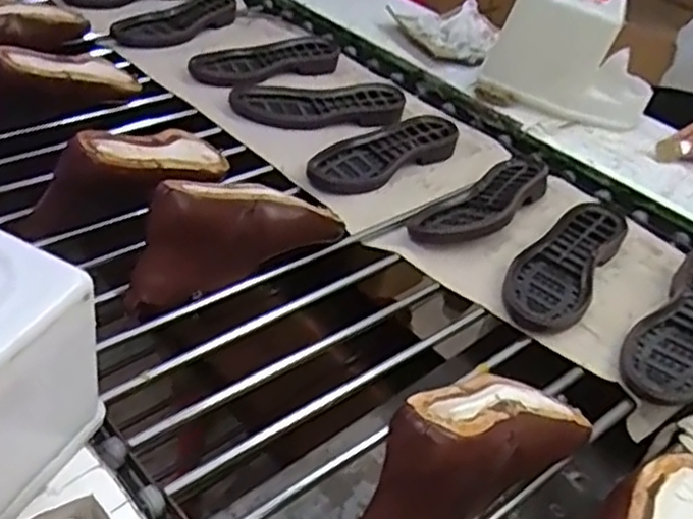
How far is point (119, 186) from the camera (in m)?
0.825
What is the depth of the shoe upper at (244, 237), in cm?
81.8
